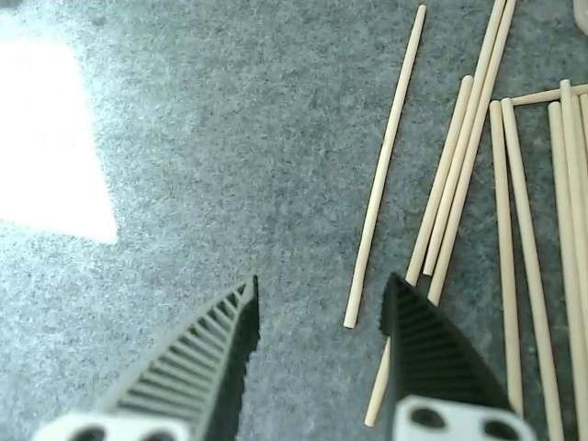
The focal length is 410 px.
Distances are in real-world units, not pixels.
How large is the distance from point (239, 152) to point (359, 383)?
14.5 centimetres

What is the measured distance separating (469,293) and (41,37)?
324mm

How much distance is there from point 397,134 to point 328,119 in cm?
4.1

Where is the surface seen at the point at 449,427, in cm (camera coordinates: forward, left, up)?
(7.4, -2.8, -3.7)

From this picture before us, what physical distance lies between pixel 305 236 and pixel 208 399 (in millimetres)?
155

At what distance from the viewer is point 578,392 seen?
0.624ft

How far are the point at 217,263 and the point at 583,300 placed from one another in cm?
18.7

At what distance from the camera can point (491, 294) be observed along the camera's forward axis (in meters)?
0.209

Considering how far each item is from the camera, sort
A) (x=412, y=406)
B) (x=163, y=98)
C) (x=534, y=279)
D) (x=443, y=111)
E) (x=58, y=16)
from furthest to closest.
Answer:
(x=58, y=16), (x=163, y=98), (x=443, y=111), (x=534, y=279), (x=412, y=406)

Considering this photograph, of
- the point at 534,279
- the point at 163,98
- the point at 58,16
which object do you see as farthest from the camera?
the point at 58,16

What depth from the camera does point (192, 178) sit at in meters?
0.250

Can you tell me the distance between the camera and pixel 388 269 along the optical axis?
22.0cm

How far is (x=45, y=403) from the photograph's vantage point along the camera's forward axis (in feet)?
0.759

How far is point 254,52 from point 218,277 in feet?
0.467

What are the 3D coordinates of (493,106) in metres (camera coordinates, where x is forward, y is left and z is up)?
(0.227, -0.110, 0.063)

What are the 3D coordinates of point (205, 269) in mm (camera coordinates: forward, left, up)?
(236, 50, -28)

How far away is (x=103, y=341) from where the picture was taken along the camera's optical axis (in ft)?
0.772

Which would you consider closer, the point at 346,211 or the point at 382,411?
the point at 382,411

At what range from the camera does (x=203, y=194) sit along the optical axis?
246 millimetres

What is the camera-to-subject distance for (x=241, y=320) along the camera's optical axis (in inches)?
4.17

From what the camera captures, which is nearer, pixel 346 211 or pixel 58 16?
pixel 346 211

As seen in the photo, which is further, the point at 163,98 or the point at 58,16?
the point at 58,16

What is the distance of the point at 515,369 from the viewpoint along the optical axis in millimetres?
197
